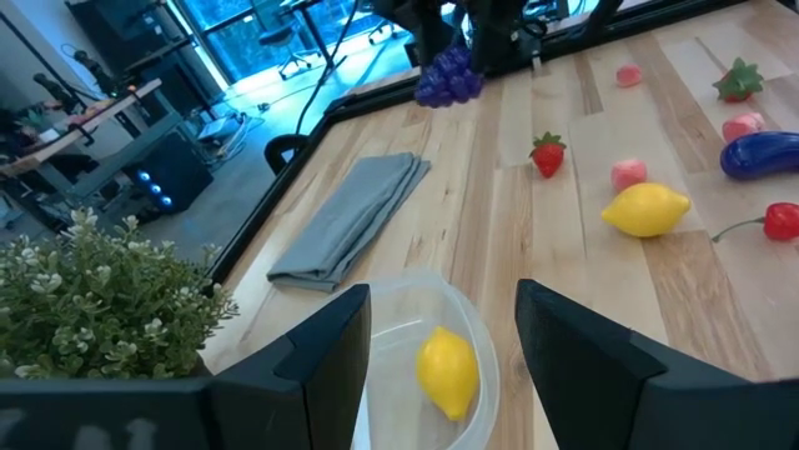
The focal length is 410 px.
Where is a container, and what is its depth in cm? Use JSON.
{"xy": [417, 304], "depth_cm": 38.1}
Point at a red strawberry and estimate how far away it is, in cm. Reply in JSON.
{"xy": [547, 151], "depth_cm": 43.7}
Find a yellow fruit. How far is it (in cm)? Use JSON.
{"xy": [447, 375], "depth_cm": 26.4}
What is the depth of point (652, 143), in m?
0.42
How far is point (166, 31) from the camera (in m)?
3.92
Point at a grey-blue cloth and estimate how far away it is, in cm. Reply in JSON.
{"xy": [315, 264], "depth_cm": 44.4}
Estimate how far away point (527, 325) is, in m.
0.10
